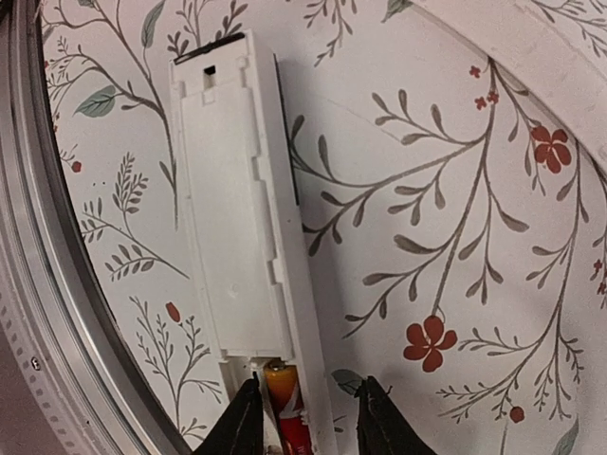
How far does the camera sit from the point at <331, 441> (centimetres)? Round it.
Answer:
10
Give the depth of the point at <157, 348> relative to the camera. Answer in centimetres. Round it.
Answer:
12
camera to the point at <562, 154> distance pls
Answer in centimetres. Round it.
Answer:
8
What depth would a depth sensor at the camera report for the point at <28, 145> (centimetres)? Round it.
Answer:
14
